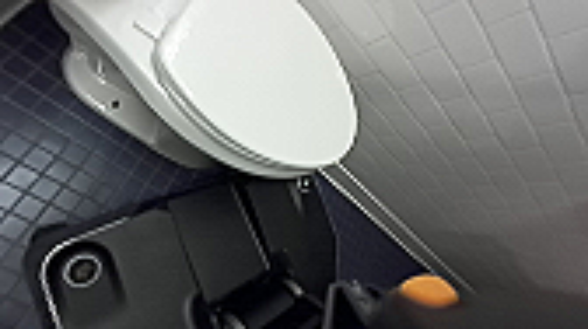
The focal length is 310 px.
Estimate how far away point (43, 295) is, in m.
0.506
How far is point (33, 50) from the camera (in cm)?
76.3
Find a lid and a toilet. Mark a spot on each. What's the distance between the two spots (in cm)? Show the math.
Lid: pixel (246, 64), depth ≈ 56.4 cm
Toilet: pixel (211, 75), depth ≈ 51.8 cm
Gap in the image plane ≈ 6.1 cm
Depth gap = 56.4 − 51.8 = 4.6 cm
Straight-line distance = √(gap in the image plane² + depth gap²) = √(6.1² + 4.6²) = 7.6 cm
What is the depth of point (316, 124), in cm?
65.8
